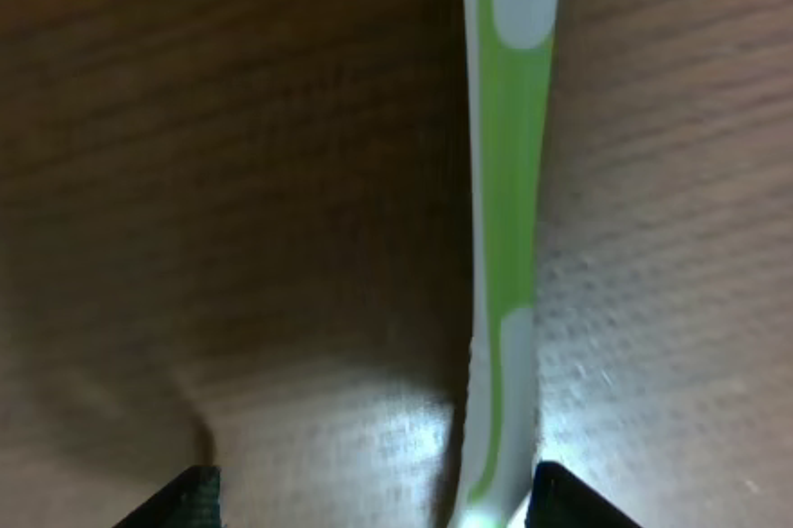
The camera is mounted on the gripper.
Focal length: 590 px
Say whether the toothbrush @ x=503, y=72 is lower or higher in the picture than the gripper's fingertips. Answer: higher
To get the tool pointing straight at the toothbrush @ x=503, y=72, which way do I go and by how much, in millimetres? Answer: right 18 mm, up 64 mm
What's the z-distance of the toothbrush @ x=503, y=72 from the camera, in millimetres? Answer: about 71 mm
